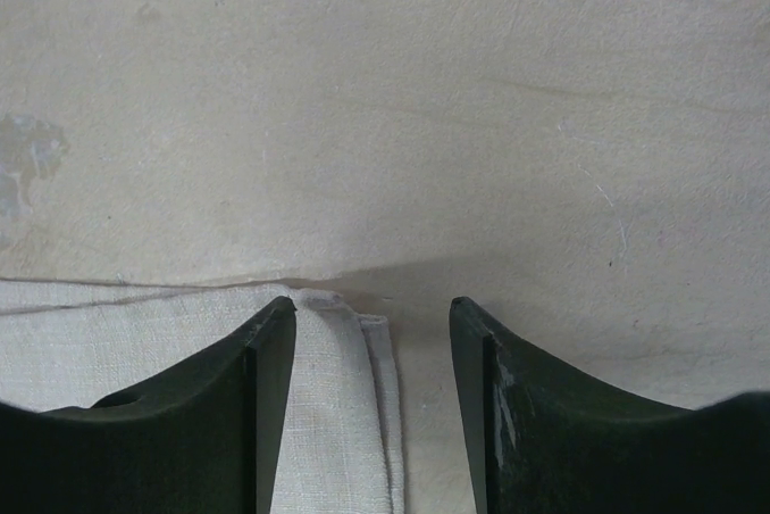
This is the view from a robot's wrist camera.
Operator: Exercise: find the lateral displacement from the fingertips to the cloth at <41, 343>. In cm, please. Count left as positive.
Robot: 13.3
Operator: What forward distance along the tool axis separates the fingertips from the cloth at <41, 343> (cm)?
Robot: 1.3
